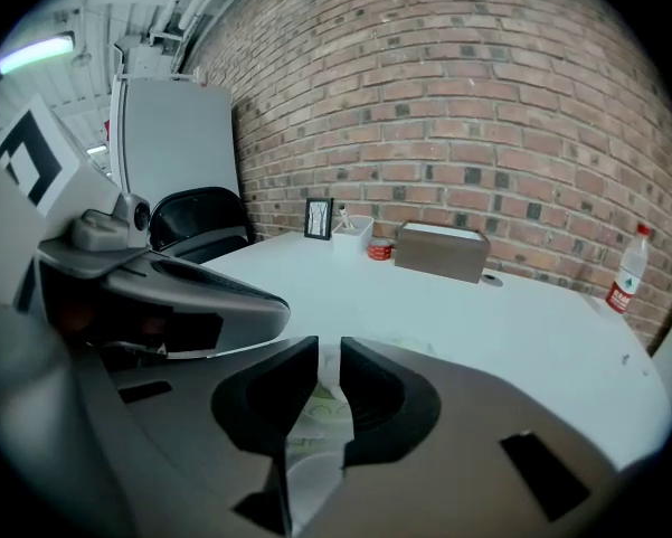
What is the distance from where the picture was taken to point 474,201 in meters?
0.339

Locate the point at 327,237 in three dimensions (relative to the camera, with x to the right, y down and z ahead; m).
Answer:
(-0.032, -0.112, 0.592)

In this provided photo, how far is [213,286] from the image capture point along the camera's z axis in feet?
0.253

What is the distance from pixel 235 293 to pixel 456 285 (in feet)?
1.277

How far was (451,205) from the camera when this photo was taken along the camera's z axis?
14.82 inches

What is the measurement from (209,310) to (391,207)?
1.645ft

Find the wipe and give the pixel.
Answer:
(309, 469)

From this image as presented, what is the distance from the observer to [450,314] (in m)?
0.250

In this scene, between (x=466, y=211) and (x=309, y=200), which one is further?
(x=309, y=200)

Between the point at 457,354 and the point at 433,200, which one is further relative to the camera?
the point at 433,200

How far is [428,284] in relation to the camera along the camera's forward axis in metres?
0.329

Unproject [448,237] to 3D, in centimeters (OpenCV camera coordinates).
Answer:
(23.7, -6.3, 31.4)

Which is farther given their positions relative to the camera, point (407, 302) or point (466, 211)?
point (466, 211)

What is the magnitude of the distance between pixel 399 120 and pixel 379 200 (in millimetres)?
236

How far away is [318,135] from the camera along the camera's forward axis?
1.561 ft

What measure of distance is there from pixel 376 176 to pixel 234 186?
2.229 feet

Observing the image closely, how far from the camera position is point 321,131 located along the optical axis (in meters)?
0.462

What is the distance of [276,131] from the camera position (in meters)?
0.544
